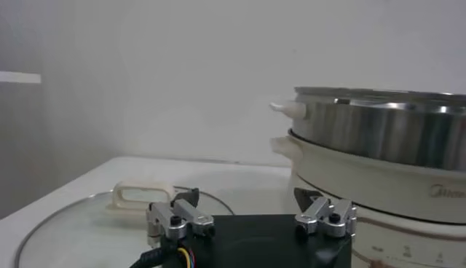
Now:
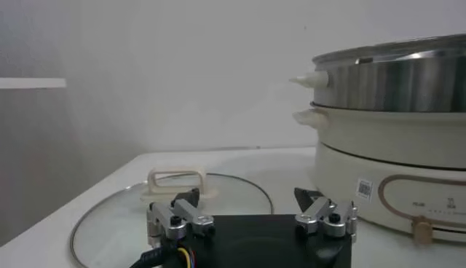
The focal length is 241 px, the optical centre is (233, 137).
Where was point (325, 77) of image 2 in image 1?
[303, 110]
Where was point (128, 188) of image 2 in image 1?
[92, 196]
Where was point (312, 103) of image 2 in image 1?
[289, 131]
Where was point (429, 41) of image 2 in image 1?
[403, 94]
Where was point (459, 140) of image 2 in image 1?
[420, 192]
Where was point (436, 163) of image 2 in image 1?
[398, 211]
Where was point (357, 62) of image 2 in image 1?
[335, 101]
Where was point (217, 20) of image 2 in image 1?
[207, 30]
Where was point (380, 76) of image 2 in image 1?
[355, 119]
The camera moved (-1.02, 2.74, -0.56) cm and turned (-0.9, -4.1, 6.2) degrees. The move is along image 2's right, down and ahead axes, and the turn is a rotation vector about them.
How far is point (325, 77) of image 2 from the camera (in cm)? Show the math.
Same point in image 1: (303, 110)
Lens distortion: small
With the camera's turn undone = (303, 110) rotated by (0.9, 4.1, -6.2) degrees = (319, 97)
Parallax in y = 97 - 77 = 20 px
Pixels from centre = 97 - 137 = -40 px
Depth = (focal length * move down - pixels from centre * move ahead) / parallax = (241 * 2.74 - (-40) * (-0.56)) / 20 = (660.34 - 22.4) / 20 = 637.94 / 20 = 31.9 cm
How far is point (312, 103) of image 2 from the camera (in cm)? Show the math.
Same point in image 1: (289, 131)
Lens distortion: small
With the camera's turn undone = (289, 131) rotated by (0.9, 4.1, -6.2) degrees = (306, 120)
Parallax in y = 120 - 103 = 17 px
Pixels from centre = 120 - 137 = -17 px
Depth = (focal length * move down - pixels from centre * move ahead) / parallax = (241 * 2.74 - (-17) * (-0.56)) / 17 = (660.34 - 9.52) / 17 = 650.82 / 17 = 38.3 cm
